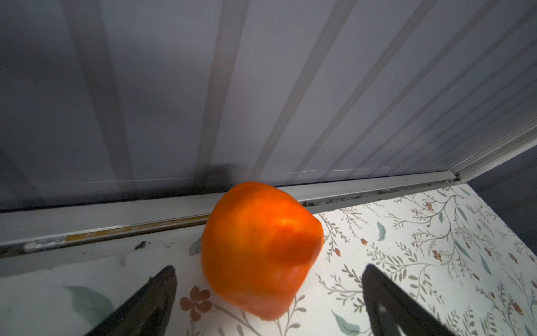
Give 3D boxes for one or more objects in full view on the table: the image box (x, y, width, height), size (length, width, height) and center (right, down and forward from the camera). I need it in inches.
1. orange bell pepper: [201, 182, 123, 138], [2.5, 2.1, 2.8], [-0.5, 2.0, 4.8] in

